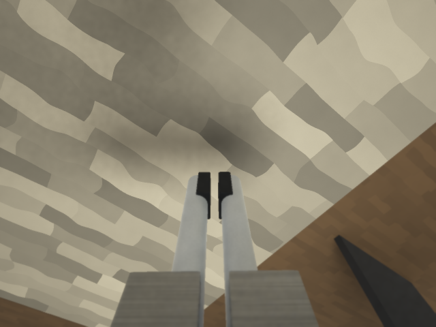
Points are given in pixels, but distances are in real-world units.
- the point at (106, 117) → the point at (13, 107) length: 0.070 m
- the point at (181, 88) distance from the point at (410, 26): 0.157 m
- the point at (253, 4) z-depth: 0.145 m
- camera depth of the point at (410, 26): 0.150 m
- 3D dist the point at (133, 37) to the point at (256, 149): 0.121 m
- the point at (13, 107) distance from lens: 0.176 m
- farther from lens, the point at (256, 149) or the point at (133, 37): the point at (256, 149)
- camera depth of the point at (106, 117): 0.180 m
